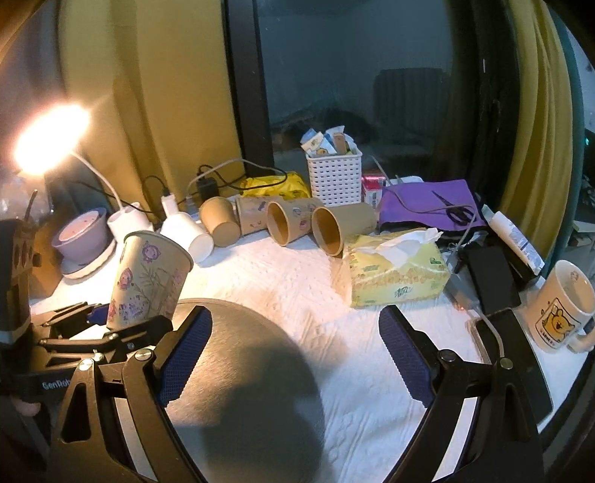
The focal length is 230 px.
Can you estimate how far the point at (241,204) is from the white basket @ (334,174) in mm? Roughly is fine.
172 millimetres
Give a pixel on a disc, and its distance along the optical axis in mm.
(253,372), 204 millimetres
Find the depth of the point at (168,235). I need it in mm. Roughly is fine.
349 millimetres
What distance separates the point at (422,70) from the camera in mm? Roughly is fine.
552 millimetres
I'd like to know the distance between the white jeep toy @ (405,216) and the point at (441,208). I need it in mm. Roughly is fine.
no white jeep toy visible
